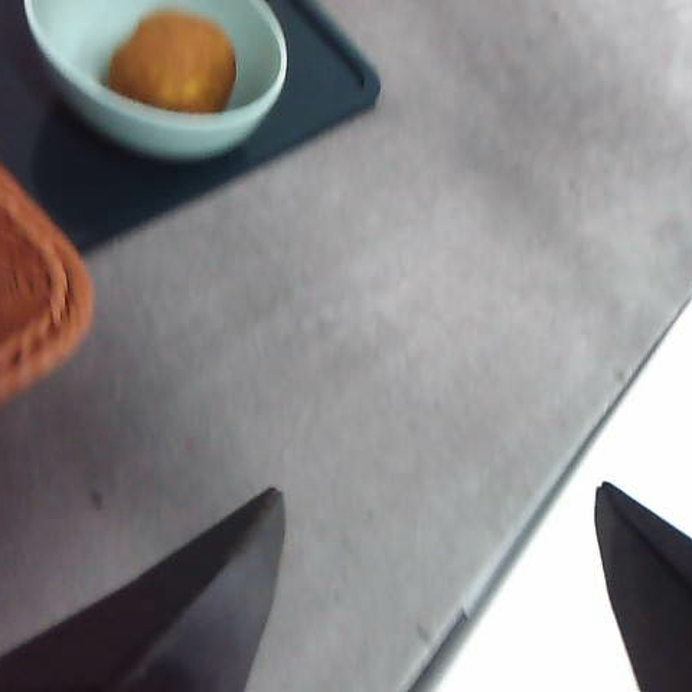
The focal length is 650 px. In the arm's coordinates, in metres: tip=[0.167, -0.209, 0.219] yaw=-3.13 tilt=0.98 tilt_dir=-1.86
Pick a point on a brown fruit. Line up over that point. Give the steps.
Brown fruit: pixel (176, 64)
Spot straight below the gripper: (259, 646)
Gap right in the image ≈ -0.088 m
Gap up in the image ≈ 0.257 m
Image right, in the arm's axes = (cos(yaw), sin(yaw)) = (cos(-3.13), sin(-3.13)) = (-1.000, -0.012)
Image up, in the arm's axes = (-sin(yaw), cos(yaw)) = (0.012, -1.000)
Move = gap right × image right + gap up × image up = -0.088 × (-1.000, -0.012) + 0.257 × (0.012, -1.000) = (0.091, -0.256) m
Target = tip + move = (0.167, -0.209) + (0.091, -0.256) = (0.258, -0.465) m
Length of the move = √(0.091² + (-0.256)²) = 0.272 m
Lined up before the move (within 0.02 m)? 0.272 ≥ 0.02, so no
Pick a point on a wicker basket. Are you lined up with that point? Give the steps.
Wicker basket: pixel (32, 299)
Spot straight below the gripper: (259, 646)
Gap right in the image ≈ -0.111 m
Gap up in the image ≈ 0.109 m
Image right, in the arm's axes = (cos(yaw), sin(yaw)) = (cos(-3.13), sin(-3.13)) = (-1.000, -0.012)
Image up, in the arm's axes = (-sin(yaw), cos(yaw)) = (0.012, -1.000)
Move = gap right × image right + gap up × image up = -0.111 × (-1.000, -0.012) + 0.109 × (0.012, -1.000) = (0.112, -0.108) m
Target = tip + move = (0.167, -0.209) + (0.112, -0.108) = (0.279, -0.317) m
Length of the move = √(0.112² + (-0.108)²) = 0.156 m
Lined up (within 0.02 m)? 0.156 ≥ 0.02, so no
